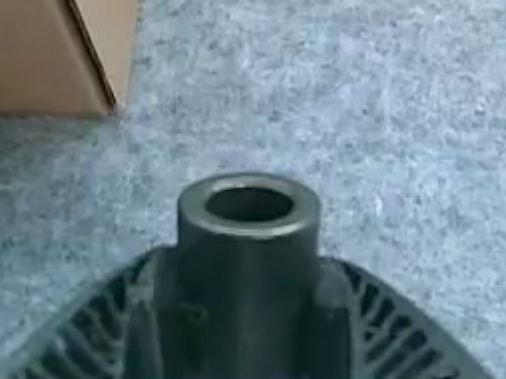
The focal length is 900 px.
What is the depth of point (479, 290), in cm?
18.5
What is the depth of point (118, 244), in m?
0.193
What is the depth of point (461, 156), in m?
0.201
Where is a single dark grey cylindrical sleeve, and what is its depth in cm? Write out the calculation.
Location: (246, 236)
Edges: (175, 316), (311, 320)
Apparent size = √((311 − 175)² + (320 − 316)²) = 136 px
Real size ≈ 1.8 cm
Depth = focal length × real size ÷ apparent size = 900 × 1.8 ÷ 136 = 11.9 cm
